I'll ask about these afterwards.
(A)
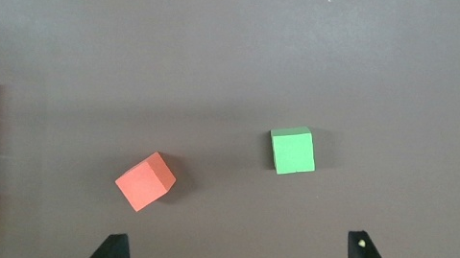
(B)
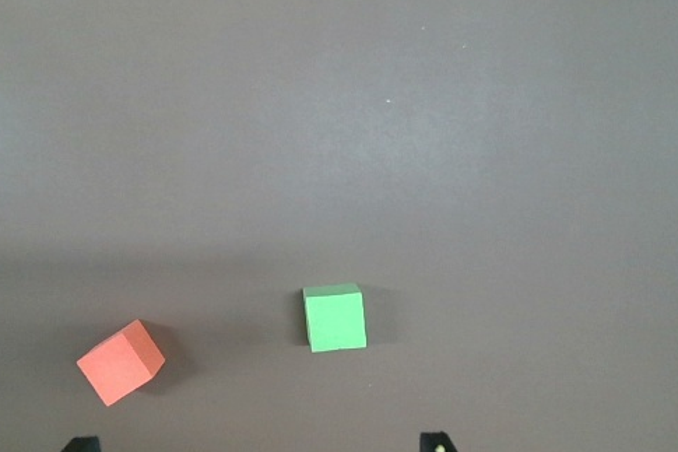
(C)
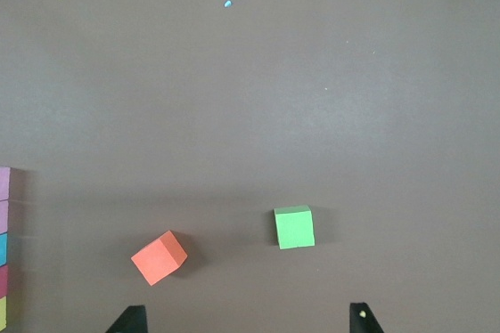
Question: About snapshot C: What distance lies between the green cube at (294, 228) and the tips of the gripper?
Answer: 40.5 cm

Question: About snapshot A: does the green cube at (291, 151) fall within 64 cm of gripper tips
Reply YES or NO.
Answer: YES

